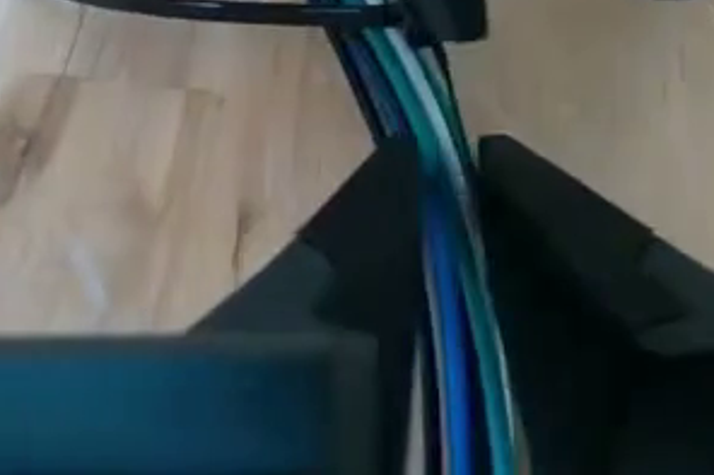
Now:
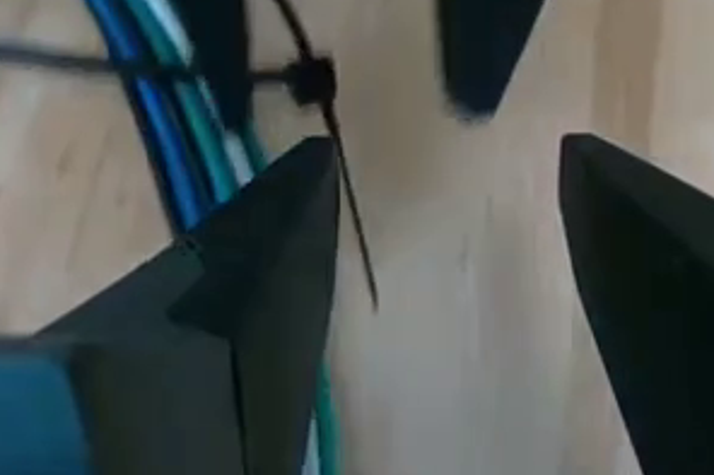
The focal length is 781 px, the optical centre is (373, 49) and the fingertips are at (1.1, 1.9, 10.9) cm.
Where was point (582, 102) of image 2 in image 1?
out of view
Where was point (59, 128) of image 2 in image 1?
[262, 42]
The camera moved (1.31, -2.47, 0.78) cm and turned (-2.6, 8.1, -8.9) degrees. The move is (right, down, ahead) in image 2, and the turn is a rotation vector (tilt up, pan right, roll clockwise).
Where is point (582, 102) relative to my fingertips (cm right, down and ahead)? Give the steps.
Same point in image 1: out of view, so can't triangulate
Depth by eye ≈ 13.5 cm
Right of the camera = (x − centre x) × depth / focal length = (582 − 373) × 13.5 / 781 = 3.6 cm
Down from the camera = (y − centre y) × depth / focal length = (102 − 49) × 13.5 / 781 = 0.9 cm
From the fingertips = (right, down, depth) − fingertips = (3.6, 0.9, 13.5) − (1.1, 1.9, 10.9) = (2.5, -1.0, 2.6) cm
Would closing now pinch that exact spot? no
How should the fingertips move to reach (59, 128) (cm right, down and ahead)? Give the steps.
Same point in image 1: (262, 42)
Lens distortion: small
Corrected for the turn = (262, 42) rotated by (2.6, -8.1, 8.9) degrees = (152, -21)
Shift in y = -21 − 128 = -149 px
Pixels from centre = -21 − 49 = -70 px
Depth = (focal length × move down − pixels from centre × move ahead) / shift = (781 × (-2.47) − (-70) × 0.78) / (-149) = (-1929.07 − (-54.6)) / (-149) = -1874.47 / (-149) = 12.6 cm
Right of the camera = (x − centre x) × depth / focal length = (59 − 373) × 12.6 / 781 = -5.1 cm
Down from the camera = (y − centre y) × depth / focal length = (128 − 49) × 12.6 / 781 = 1.3 cm
From the fingertips = (right, down, depth) − fingertips = (-5.1, 1.3, 12.6) − (1.1, 1.9, 10.9) = (-6.2, -0.6, 1.7) cm
Would closing now pinch that exact spot? no
